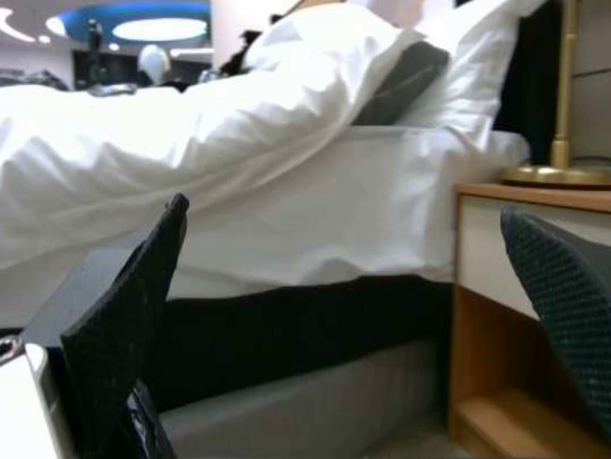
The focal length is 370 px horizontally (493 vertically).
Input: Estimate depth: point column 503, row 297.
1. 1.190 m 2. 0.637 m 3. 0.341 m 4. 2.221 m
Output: 2
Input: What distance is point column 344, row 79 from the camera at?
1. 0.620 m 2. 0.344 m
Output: 1
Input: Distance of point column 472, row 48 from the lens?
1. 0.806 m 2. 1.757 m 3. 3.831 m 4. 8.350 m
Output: 1
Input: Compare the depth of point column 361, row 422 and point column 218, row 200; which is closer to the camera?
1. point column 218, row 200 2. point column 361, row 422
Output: 1
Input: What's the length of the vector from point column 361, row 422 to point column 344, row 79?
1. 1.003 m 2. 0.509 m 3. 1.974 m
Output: 2
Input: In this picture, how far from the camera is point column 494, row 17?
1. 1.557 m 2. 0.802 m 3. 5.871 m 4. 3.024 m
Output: 2
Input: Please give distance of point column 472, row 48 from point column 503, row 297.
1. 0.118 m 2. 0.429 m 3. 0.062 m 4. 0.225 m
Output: 2
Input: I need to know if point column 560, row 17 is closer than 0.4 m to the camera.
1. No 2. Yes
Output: 1
